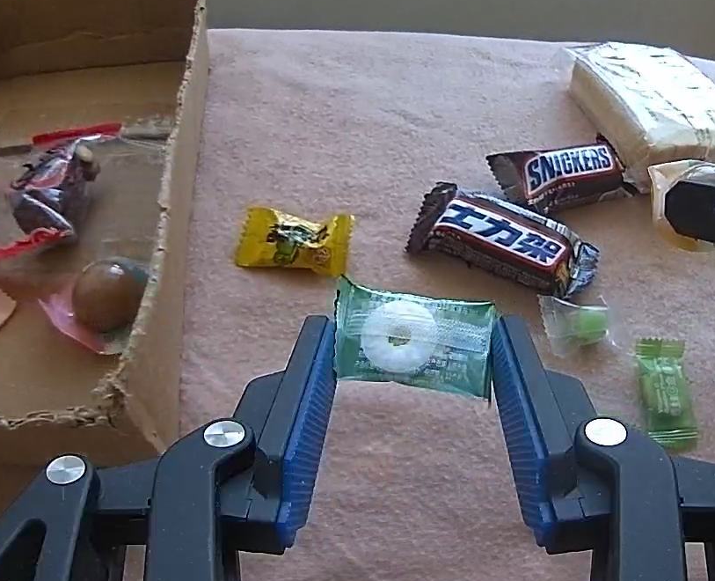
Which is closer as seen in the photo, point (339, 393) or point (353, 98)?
point (339, 393)

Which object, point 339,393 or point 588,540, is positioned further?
point 339,393

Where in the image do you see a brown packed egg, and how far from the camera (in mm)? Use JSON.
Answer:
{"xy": [105, 295], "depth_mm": 186}

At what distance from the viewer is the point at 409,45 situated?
33.1cm

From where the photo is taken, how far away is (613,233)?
24.6 centimetres

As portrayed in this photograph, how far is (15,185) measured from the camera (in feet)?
0.638

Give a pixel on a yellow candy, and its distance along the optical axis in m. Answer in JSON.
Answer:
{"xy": [293, 238], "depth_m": 0.222}

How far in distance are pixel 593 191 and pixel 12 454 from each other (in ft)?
0.876

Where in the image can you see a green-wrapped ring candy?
[412, 340]

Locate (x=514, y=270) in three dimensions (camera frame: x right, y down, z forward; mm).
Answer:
(65, -7, 219)

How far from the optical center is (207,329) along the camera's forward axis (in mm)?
204

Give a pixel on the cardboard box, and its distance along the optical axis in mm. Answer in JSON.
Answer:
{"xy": [162, 240], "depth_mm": 145}

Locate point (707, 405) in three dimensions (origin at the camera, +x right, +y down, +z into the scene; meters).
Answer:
(0.143, 0.055, 0.191)

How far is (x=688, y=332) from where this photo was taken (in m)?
0.213

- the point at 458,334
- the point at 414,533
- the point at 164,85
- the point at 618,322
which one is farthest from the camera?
the point at 164,85

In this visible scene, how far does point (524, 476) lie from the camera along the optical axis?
83 mm

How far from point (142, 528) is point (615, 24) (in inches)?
36.31

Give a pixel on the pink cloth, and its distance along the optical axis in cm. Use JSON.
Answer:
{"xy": [390, 99], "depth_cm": 29.3}

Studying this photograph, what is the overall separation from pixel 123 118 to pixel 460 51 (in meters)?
0.219

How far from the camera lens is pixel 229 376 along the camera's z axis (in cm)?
19.3

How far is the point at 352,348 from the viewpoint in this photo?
0.416 ft

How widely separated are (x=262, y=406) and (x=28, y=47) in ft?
1.031
